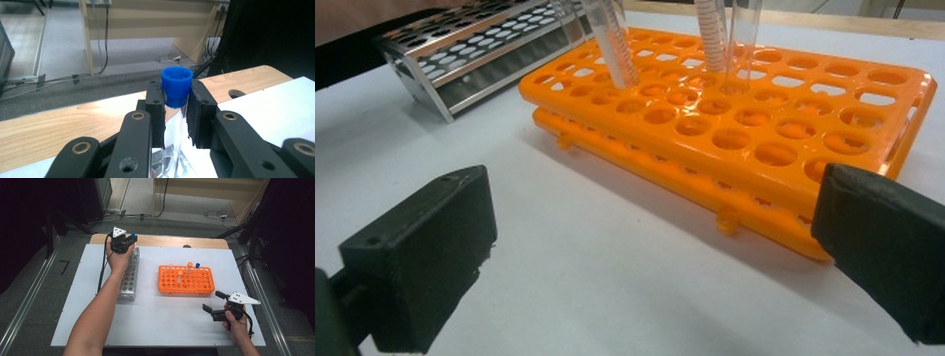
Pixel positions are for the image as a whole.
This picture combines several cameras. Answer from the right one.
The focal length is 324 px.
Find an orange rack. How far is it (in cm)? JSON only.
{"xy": [731, 126], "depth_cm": 16.7}
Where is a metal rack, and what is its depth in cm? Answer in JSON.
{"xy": [464, 44], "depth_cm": 32.6}
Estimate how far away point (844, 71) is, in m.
0.196
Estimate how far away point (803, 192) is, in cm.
13.1
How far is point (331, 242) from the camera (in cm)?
22.5
